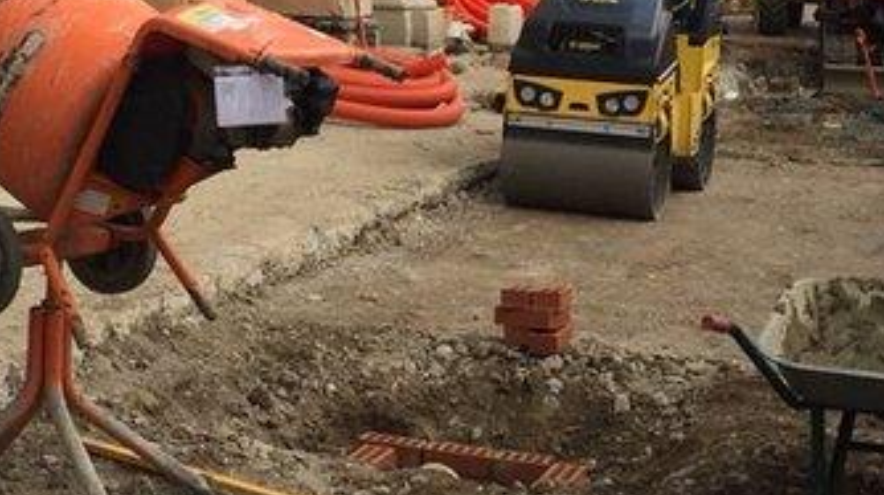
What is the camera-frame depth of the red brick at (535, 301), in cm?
751.6
